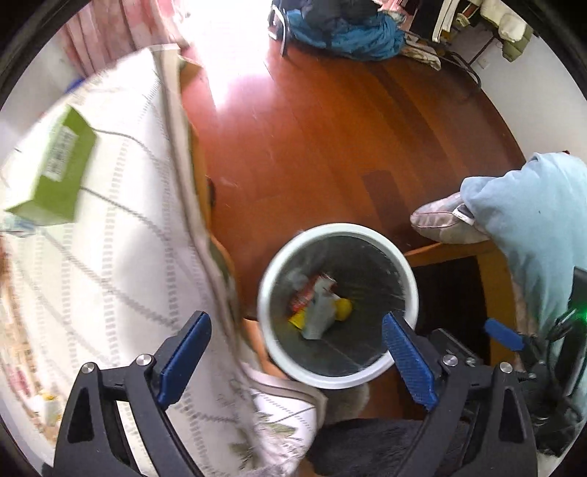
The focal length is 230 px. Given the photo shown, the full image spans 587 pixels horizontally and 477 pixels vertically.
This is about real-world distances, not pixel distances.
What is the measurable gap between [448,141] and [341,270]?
0.819 meters

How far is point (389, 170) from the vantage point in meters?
0.659

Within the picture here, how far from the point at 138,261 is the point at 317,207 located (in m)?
0.521

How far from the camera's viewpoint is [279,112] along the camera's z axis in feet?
2.112

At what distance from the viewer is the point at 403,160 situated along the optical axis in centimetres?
67.5

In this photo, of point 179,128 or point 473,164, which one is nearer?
point 179,128

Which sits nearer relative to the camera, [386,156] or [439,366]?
[439,366]

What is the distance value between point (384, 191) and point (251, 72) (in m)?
0.677

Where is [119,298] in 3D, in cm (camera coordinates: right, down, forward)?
(-12.1, 3.4, 11.7)

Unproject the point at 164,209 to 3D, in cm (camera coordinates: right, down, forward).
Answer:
(-10.3, -3.1, 15.3)

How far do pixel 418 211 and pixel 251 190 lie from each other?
1.381ft

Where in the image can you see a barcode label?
[59, 169]

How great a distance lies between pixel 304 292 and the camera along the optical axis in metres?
0.485

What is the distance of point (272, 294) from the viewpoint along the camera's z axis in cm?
30.1

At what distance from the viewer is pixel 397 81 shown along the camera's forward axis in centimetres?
76.8

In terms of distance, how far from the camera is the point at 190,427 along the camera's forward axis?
0.343ft

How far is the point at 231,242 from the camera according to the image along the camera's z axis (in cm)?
55.9

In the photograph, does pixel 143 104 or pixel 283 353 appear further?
pixel 283 353
